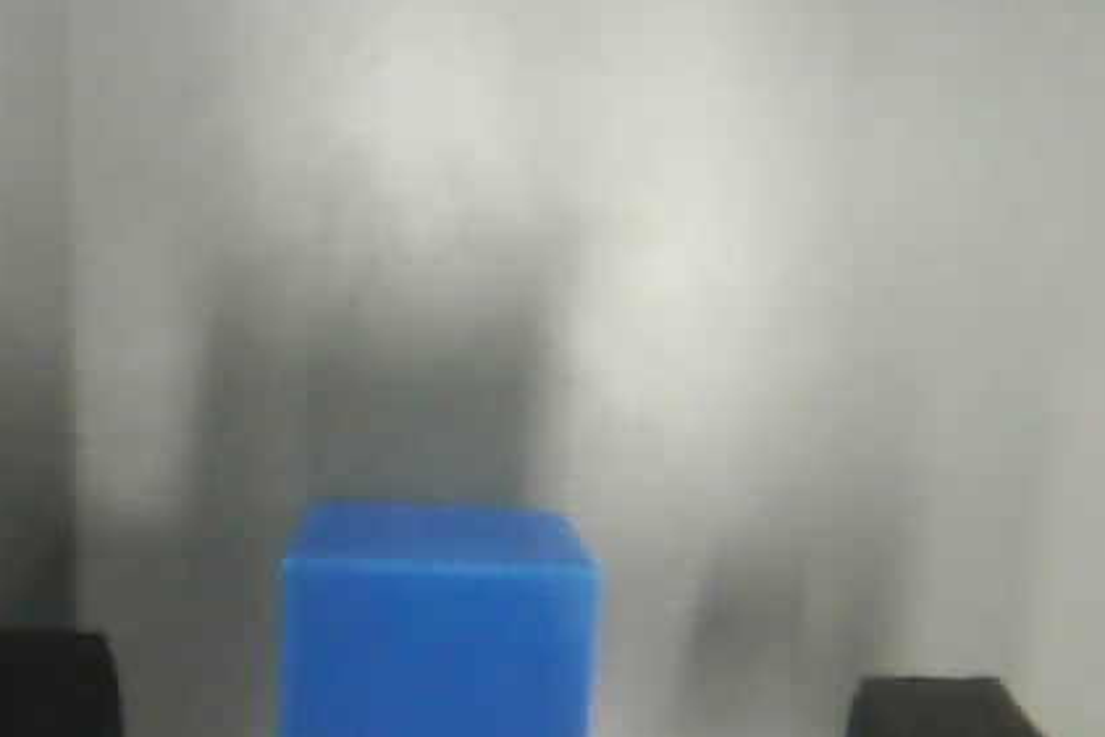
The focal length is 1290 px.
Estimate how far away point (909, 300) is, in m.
0.169
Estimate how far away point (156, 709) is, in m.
0.171
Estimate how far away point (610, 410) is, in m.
0.169
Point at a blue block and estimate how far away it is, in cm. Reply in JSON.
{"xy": [439, 688], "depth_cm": 13.6}
